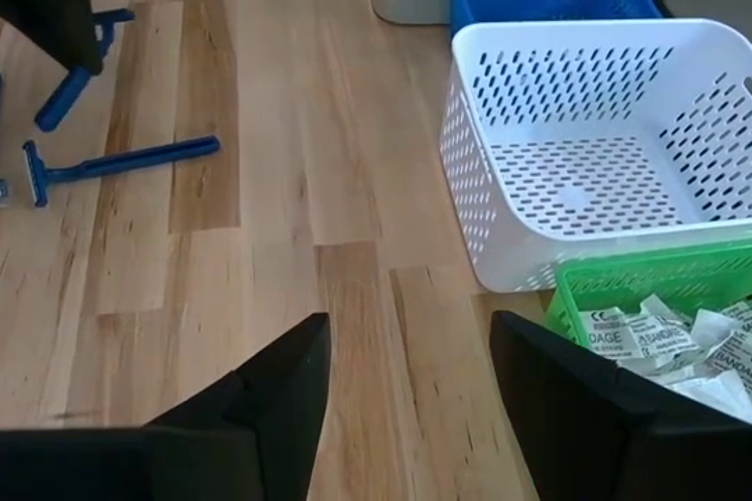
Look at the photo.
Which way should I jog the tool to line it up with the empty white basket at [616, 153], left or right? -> right
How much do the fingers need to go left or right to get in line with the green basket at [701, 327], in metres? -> 0.172 metres right
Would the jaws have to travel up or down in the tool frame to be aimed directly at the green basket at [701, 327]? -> down
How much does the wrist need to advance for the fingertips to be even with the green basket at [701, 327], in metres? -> about 0.123 metres
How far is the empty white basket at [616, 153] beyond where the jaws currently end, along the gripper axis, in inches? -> about 9.7 inches
